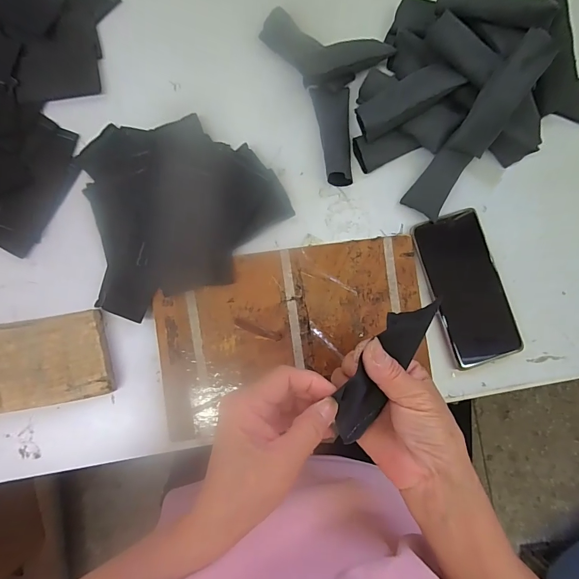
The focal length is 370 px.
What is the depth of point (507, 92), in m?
0.327
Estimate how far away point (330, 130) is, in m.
0.380
